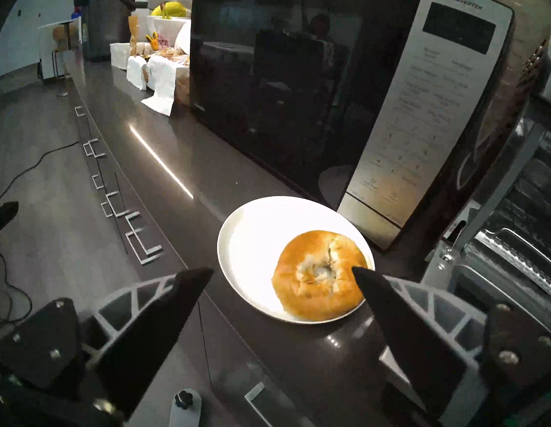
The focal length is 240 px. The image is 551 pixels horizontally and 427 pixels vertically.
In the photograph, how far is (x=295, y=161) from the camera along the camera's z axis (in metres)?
0.359

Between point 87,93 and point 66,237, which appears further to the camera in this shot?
point 66,237

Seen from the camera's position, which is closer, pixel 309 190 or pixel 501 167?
pixel 501 167

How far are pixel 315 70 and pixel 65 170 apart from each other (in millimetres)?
2197

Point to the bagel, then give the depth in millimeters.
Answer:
(319, 275), 226 millimeters

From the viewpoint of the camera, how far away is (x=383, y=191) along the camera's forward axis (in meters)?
0.272

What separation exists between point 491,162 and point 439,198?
64mm

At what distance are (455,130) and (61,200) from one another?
6.703ft

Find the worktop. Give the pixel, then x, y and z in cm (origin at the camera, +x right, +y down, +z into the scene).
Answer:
(188, 175), at (-14.0, -6.2, 37.7)

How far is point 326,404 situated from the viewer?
17.5 centimetres

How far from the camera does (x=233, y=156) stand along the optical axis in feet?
1.456

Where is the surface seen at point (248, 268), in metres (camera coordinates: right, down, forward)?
(-0.030, 0.060, 0.260)

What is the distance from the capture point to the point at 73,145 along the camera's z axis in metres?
1.905

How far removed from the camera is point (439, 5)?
15.7 centimetres

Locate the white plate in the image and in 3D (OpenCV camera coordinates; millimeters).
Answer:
(243,241), at (-39, 34, 285)

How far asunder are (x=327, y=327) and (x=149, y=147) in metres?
0.417

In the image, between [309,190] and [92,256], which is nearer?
[309,190]

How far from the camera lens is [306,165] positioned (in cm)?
34.7

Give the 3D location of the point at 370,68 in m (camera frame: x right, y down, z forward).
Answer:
(0.101, -0.153, 0.230)

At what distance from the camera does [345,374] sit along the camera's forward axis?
0.642 feet
